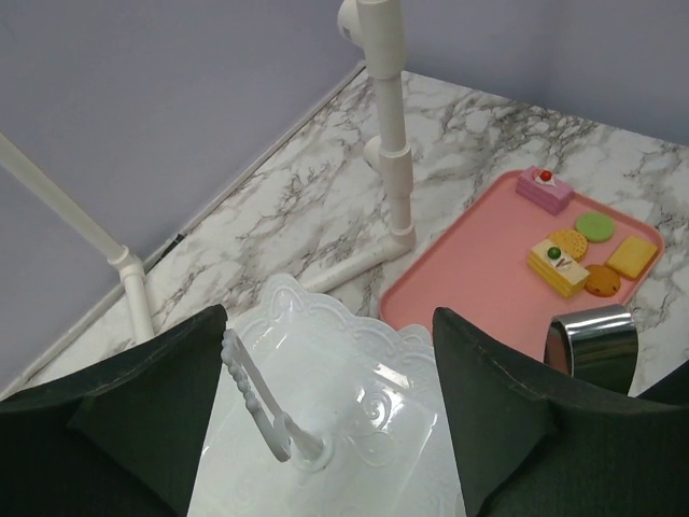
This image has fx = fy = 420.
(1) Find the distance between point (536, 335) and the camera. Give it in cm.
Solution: 47.4
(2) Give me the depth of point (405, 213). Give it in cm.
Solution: 51.2
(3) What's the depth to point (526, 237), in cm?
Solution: 54.7
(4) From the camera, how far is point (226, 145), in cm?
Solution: 69.4
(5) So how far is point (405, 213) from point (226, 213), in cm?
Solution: 31.9
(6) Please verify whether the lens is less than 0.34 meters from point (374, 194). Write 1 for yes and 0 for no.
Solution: 0
